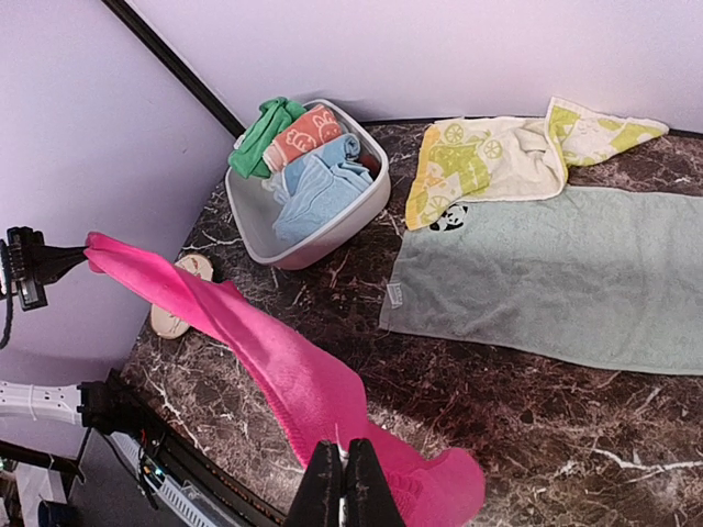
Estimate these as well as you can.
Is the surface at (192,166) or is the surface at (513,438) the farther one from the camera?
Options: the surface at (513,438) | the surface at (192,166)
the surface at (192,166)
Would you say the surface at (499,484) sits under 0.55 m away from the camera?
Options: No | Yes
Yes
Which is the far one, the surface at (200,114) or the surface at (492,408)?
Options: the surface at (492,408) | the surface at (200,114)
the surface at (200,114)
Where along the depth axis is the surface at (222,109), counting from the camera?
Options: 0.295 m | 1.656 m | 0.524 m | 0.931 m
0.931 m
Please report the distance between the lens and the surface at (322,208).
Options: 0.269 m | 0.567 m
0.567 m
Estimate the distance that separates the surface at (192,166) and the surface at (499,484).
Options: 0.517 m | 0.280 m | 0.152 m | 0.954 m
0.954 m
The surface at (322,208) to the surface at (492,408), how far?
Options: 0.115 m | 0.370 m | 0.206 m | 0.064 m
0.370 m
